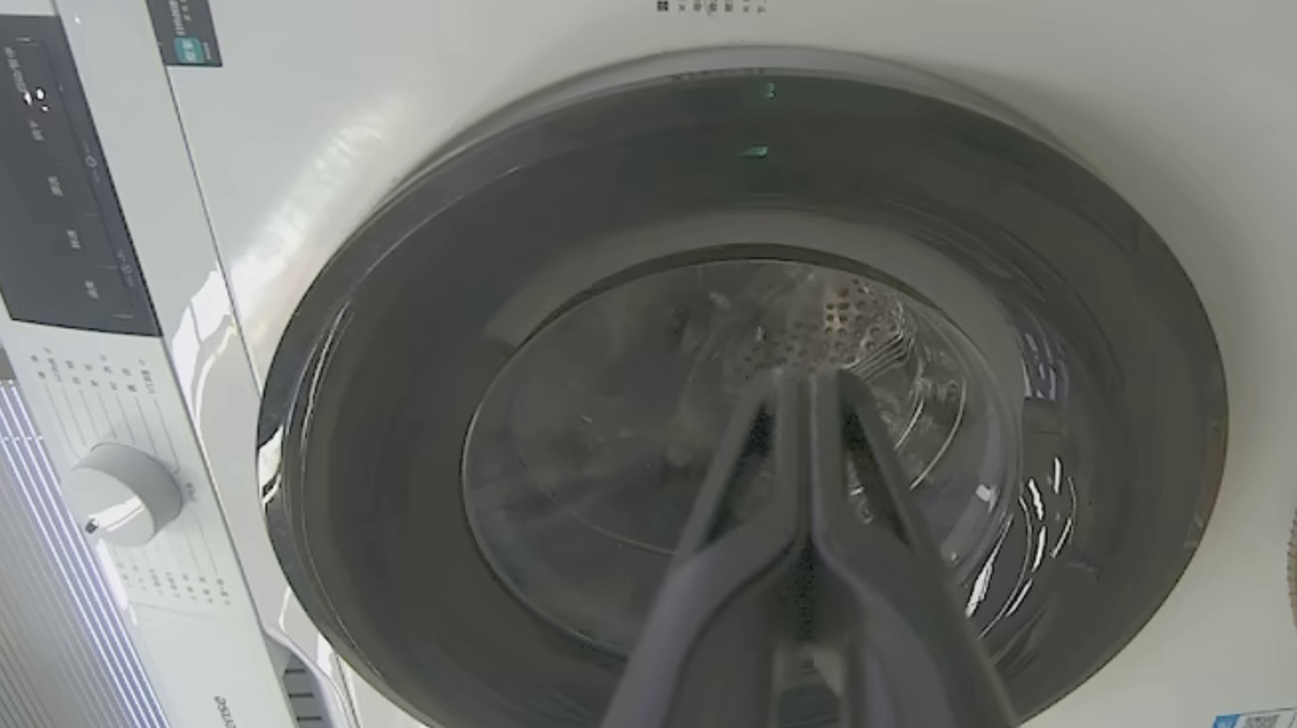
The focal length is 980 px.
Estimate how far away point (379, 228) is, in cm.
39.2
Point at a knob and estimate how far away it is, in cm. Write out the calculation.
Position in the image: (119, 495)
Endpoints: (85, 457), (159, 532)
Size in the image = √((159 - 85)² + (532 - 457)²) = 105 px
True size ≈ 5.3 cm
Distance = focal length × true size / size in the image = 980 × 5.3 / 105 = 49.5 cm
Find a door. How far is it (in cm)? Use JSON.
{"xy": [1139, 400], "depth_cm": 47.5}
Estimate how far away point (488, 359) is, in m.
0.459
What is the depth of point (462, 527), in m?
0.516
